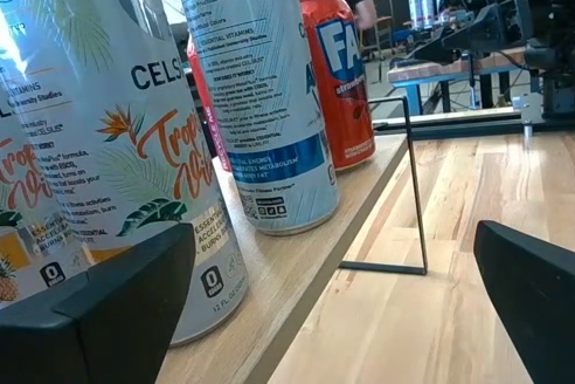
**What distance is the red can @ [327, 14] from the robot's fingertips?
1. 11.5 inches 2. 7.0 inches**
2

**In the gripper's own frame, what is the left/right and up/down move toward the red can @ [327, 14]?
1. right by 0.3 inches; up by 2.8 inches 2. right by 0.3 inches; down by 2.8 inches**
1

